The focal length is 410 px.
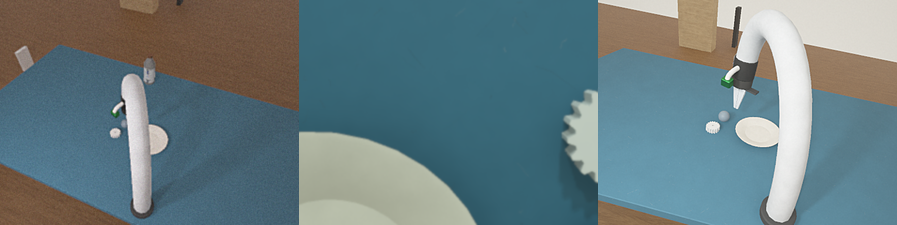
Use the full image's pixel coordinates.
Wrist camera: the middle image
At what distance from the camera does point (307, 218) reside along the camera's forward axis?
0.223m

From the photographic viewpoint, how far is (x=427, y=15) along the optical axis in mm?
210

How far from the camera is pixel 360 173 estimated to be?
209 mm

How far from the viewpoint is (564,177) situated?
8.29 inches

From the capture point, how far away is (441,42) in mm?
210

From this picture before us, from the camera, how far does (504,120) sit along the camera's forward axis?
211mm

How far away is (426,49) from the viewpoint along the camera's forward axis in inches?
8.32

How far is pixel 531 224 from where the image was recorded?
8.46 inches

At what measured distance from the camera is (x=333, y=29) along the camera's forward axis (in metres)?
0.215
